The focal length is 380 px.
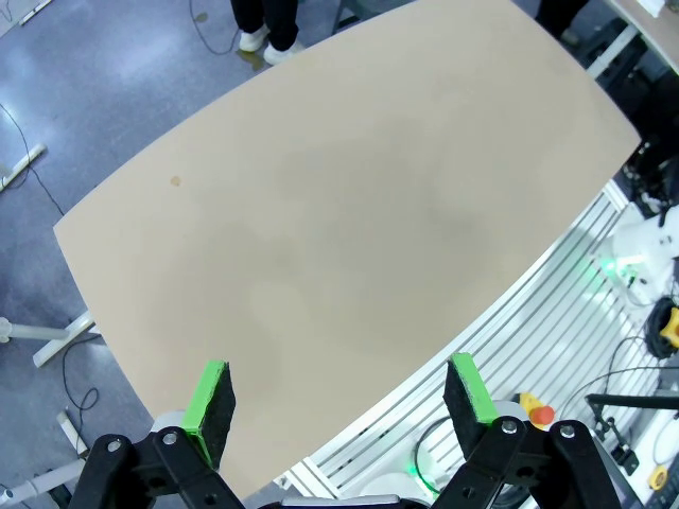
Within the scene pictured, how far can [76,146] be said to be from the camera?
61.83 inches

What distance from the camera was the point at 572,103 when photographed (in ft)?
2.350

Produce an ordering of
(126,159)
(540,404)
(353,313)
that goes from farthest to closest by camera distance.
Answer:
(126,159) → (540,404) → (353,313)

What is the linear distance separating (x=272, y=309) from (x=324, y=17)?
6.145 feet

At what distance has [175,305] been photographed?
57.9 centimetres

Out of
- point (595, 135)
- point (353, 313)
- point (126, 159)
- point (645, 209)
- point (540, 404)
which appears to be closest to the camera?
point (353, 313)

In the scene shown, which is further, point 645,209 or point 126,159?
point 645,209

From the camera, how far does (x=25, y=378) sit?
4.300 feet

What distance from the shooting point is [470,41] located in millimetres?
733

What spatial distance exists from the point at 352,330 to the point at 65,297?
4.936 feet

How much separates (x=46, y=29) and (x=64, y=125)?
1.078 metres

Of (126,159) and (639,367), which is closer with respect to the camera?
(639,367)

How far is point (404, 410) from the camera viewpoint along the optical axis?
69.5cm

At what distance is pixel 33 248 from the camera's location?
1.449m

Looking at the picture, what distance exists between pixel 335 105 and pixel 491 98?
0.324 meters

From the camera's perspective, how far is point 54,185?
1.522 meters

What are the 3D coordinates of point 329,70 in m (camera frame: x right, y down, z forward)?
(-0.018, -0.372, 0.689)

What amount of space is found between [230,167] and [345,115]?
0.226 m

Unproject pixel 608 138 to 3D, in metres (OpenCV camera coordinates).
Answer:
(0.623, -0.284, 0.704)

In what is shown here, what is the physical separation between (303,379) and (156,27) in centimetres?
218.0

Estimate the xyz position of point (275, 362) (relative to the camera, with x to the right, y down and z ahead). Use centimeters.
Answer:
(-9.7, 15.5, 57.0)

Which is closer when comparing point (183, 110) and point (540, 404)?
point (540, 404)

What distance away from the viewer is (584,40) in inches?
75.41
